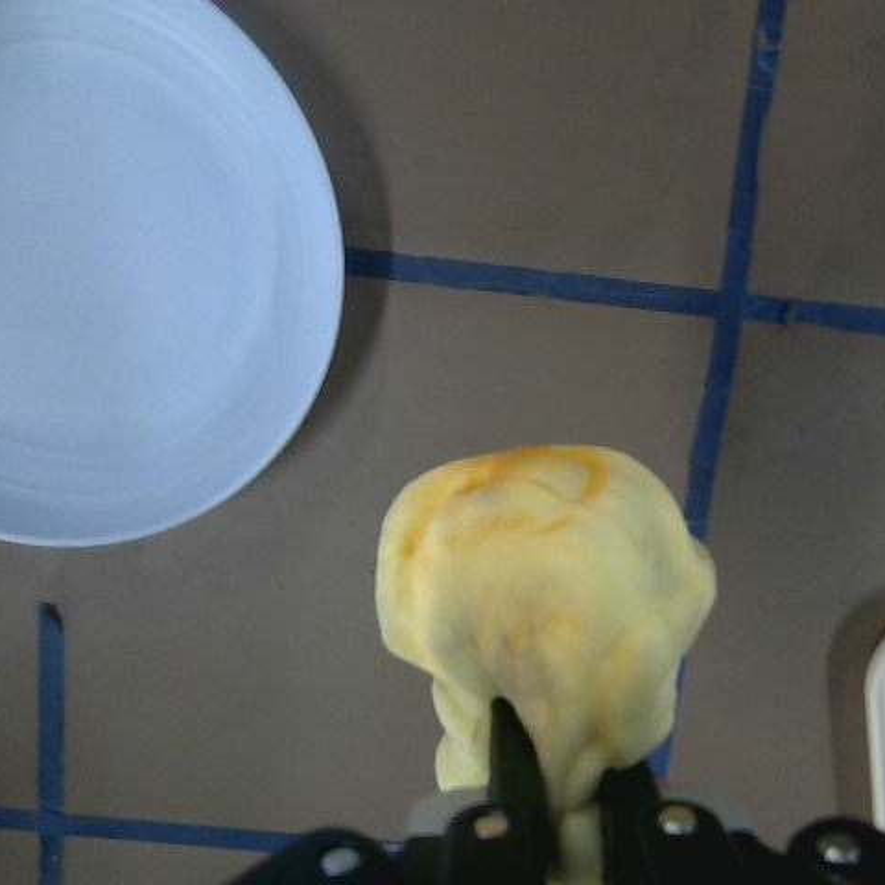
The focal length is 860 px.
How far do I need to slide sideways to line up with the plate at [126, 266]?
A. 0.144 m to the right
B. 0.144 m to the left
B

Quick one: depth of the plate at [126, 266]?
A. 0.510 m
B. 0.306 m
B

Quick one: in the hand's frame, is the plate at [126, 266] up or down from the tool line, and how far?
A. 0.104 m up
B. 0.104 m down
A

